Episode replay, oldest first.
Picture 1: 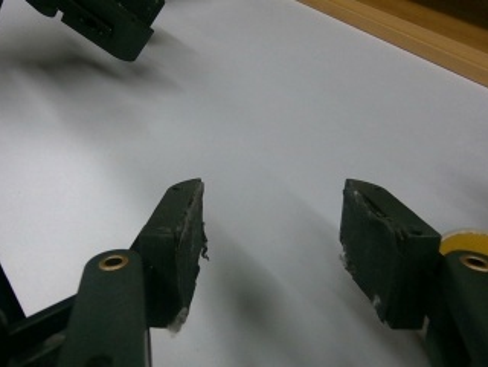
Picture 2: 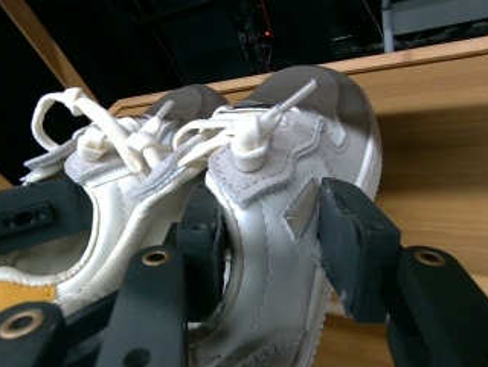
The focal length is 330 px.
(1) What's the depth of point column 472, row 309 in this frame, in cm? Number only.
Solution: 5.3
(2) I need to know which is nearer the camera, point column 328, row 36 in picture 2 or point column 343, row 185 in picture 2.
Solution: point column 343, row 185 in picture 2
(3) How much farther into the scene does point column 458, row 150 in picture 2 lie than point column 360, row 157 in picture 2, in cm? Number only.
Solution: 5.7
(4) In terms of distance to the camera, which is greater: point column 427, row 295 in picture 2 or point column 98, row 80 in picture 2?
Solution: point column 98, row 80 in picture 2
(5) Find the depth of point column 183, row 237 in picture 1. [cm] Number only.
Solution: 7.4
